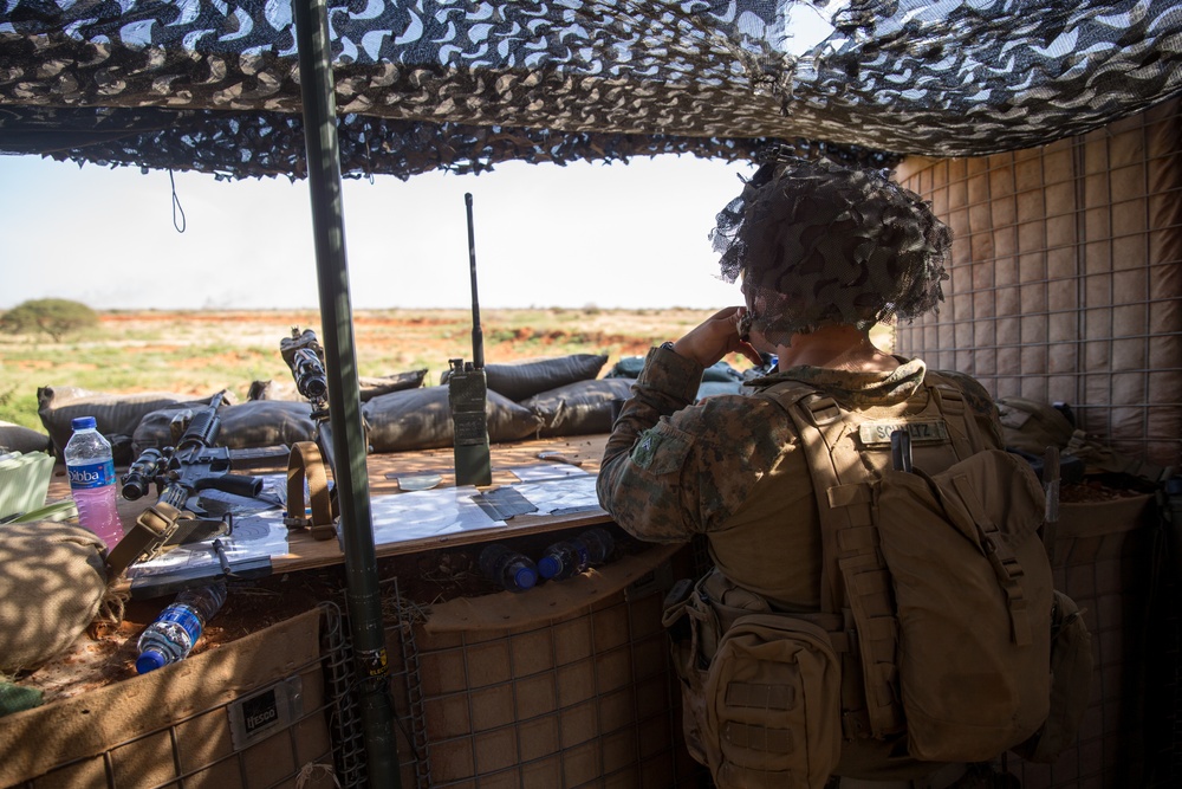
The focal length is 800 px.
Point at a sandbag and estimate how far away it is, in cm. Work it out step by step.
Pixel: (103, 413)
Endpoints: (41, 415), (228, 401)
Size in pixels = √((228 - 41)² + (415 - 401)²) = 188 px
Physical size ≈ 55.9 cm
Depth = focal length · physical size / size in pixels = 800 · 55.9 / 188 = 237.9 cm
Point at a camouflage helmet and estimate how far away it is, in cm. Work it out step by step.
Pixel: (829, 249)
Endpoints: (710, 237), (945, 258)
Size in pixels = √((945 - 710)² + (258 - 237)²) = 236 px
Physical size ≈ 32.3 cm
Depth = focal length · physical size / size in pixels = 800 · 32.3 / 236 = 109.5 cm
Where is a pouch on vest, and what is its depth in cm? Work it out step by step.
Pixel: (968, 603)
Endpoints: (961, 461), (978, 760)
Size in pixels = √((978 - 961)² + (760 - 461)²) = 299 px
Physical size ≈ 37.3 cm
Depth = focal length · physical size / size in pixels = 800 · 37.3 / 299 = 99.8 cm
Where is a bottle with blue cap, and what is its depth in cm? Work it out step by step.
Pixel: (92, 480)
Endpoints: (79, 416), (108, 549)
Size in pixels = √((108 - 79)² + (549 - 416)²) = 136 px
Physical size ≈ 21.8 cm
Depth = focal length · physical size / size in pixels = 800 · 21.8 / 136 = 128.2 cm
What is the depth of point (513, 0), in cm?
137.3
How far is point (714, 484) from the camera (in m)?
1.035
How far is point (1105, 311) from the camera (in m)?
1.979
